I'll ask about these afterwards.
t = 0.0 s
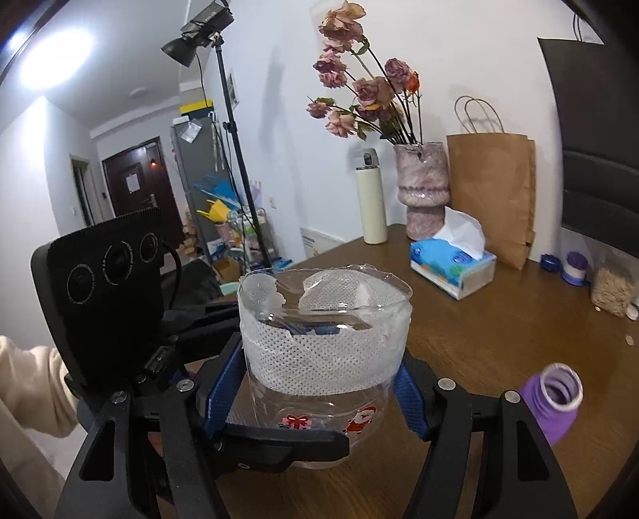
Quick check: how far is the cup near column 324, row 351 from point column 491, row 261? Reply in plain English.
Estimated: 0.394 metres.
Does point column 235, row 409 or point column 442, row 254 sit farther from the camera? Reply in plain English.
My answer is point column 442, row 254.
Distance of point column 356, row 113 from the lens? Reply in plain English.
0.532 metres, roughly.
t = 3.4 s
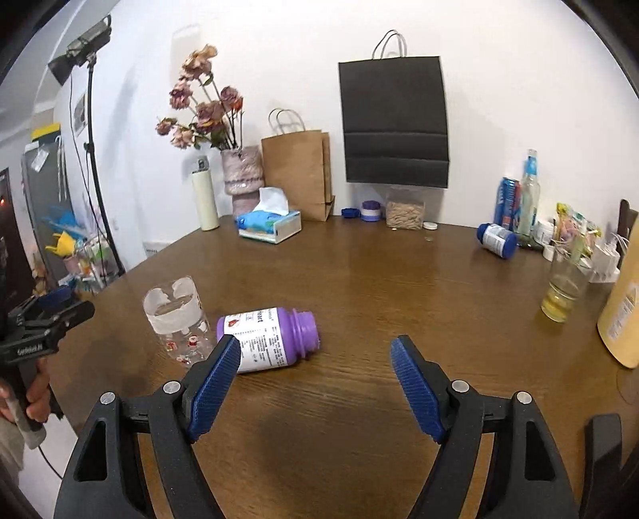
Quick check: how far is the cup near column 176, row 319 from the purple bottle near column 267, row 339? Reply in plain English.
My estimate is 0.097 metres.
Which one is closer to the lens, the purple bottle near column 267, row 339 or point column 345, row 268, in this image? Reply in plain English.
That would be the purple bottle near column 267, row 339.
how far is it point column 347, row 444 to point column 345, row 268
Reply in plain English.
I get 0.319 metres.
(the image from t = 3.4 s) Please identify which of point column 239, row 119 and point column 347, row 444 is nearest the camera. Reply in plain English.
Point column 347, row 444 is closest.
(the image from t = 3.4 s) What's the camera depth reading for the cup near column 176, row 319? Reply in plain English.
It's 0.217 metres away.
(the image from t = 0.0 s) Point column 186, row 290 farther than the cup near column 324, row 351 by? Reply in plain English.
Looks like 0.957 metres.
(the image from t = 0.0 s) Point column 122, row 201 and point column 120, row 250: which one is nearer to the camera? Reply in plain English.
point column 120, row 250
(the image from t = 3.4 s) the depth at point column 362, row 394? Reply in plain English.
0.222 metres or so.
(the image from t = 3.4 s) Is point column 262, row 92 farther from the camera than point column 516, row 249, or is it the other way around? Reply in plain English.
Point column 262, row 92 is further.
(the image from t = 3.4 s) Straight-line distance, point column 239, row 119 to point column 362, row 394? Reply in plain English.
Estimated: 0.839 metres.
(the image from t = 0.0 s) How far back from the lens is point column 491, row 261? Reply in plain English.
Around 0.337 metres.
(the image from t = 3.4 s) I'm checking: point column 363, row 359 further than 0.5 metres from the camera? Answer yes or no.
no
